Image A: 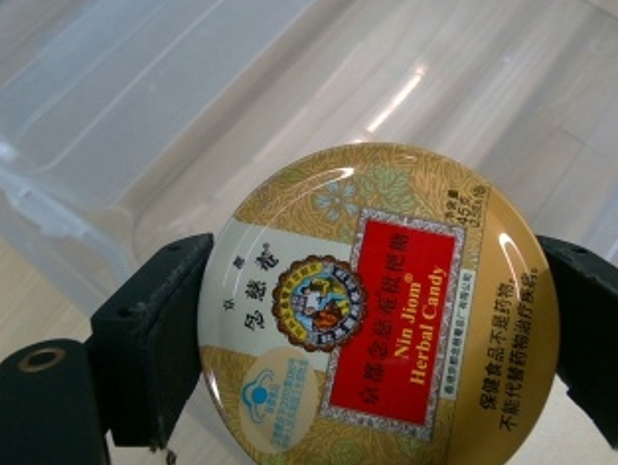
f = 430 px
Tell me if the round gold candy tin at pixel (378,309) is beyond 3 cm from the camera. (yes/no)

Yes

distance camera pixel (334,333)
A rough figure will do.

Pixel (334,333) sits 8 cm from the camera.

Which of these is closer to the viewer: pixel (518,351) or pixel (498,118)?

From the camera's viewpoint, the closer of pixel (518,351) and pixel (498,118) is pixel (518,351).

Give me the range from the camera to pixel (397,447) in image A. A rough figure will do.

The camera sees pixel (397,447) in image A at a depth of 7 cm.

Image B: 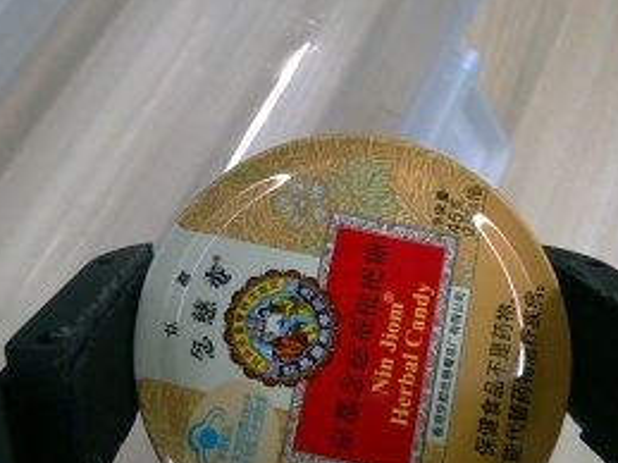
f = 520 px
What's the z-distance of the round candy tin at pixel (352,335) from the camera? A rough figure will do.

The range from the camera to the round candy tin at pixel (352,335) is 8 cm.

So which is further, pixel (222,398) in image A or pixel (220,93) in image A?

Looking at pixel (222,398) in image A and pixel (220,93) in image A, the one further back is pixel (220,93) in image A.

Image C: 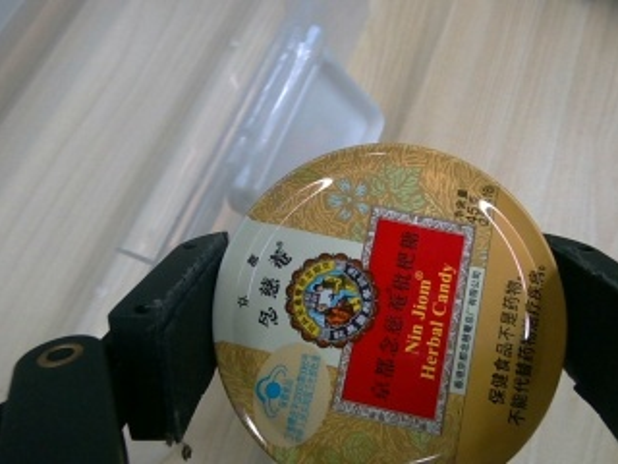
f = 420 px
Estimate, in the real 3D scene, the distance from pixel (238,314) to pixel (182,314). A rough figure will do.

Pixel (238,314) and pixel (182,314) sit about 1 cm from each other.

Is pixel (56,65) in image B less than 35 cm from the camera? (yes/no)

Yes

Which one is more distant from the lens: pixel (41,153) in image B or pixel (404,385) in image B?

Between pixel (41,153) in image B and pixel (404,385) in image B, the one lying at greater depth is pixel (41,153) in image B.

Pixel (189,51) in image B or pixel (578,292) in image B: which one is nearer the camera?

Comparing pixel (189,51) in image B with pixel (578,292) in image B, the nearer to the camera is pixel (578,292) in image B.

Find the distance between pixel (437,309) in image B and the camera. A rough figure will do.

The picture puts pixel (437,309) in image B at a depth of 8 cm.

